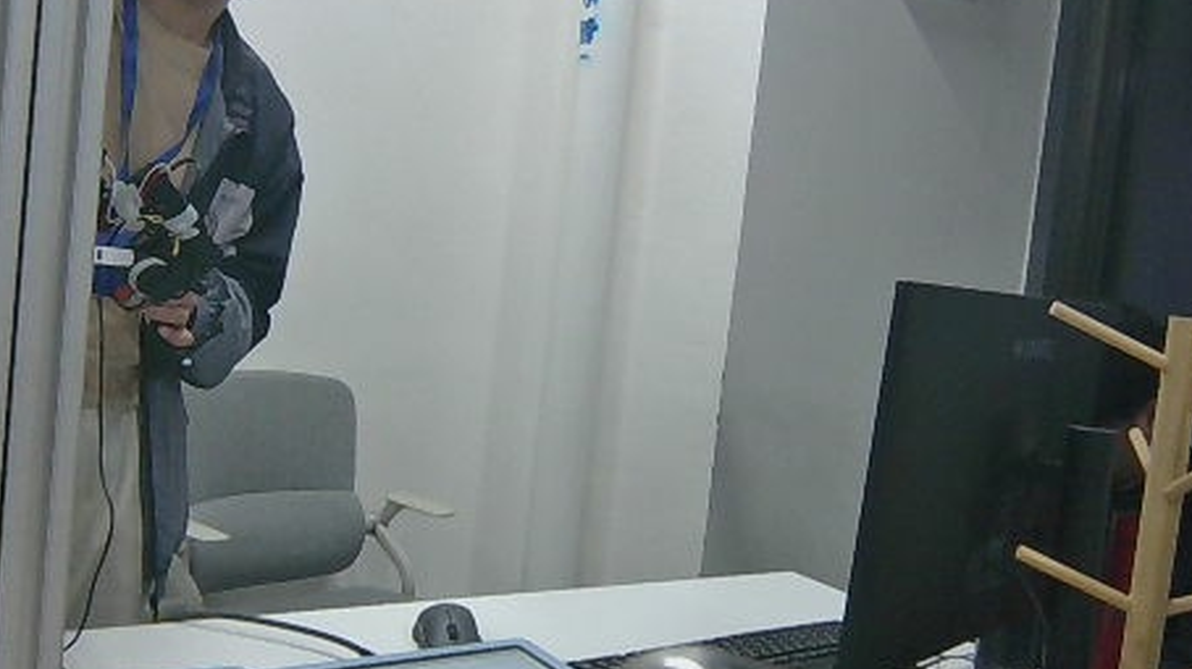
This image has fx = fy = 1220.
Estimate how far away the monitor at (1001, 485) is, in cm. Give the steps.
True span ≈ 31.8 cm
Opposite edges: (977, 639), (1031, 296)
Span in the image = √((1031 - 977)² + (639 - 296)²) = 347 px
Distance = focal length · true span / span in the image = 1220 · 31.8 / 347 = 111.8 cm
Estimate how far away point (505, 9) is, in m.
2.827
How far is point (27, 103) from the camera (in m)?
0.537
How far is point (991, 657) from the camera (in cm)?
134.8
